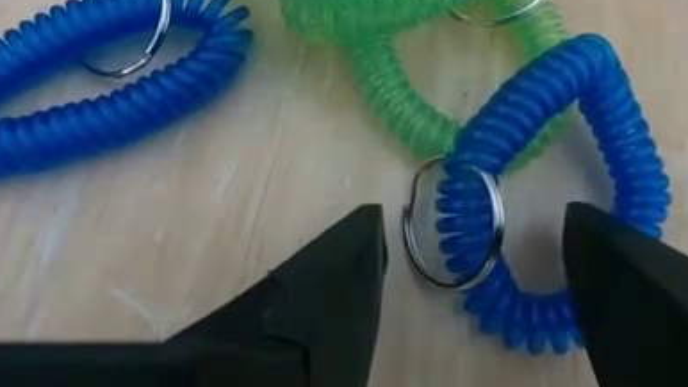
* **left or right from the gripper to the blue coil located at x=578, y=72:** right
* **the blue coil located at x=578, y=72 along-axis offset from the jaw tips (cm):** 1.0
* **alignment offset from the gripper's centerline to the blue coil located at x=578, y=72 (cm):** right by 2.1 / up by 2.7
